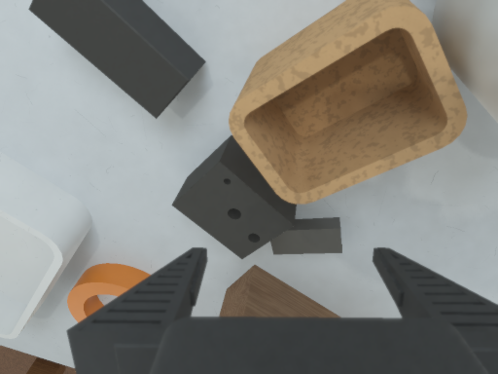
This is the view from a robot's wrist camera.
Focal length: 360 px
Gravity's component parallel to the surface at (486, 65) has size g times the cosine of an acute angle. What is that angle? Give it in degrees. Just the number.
0
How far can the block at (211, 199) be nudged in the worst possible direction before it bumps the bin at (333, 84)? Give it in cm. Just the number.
2.8
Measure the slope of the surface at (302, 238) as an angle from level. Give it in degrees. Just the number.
0
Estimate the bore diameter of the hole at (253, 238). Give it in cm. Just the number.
0.9
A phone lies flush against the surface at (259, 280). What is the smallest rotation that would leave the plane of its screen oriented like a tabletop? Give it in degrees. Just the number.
90
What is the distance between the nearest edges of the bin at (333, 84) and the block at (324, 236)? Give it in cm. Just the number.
6.5
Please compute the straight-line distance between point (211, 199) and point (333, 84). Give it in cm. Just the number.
10.4
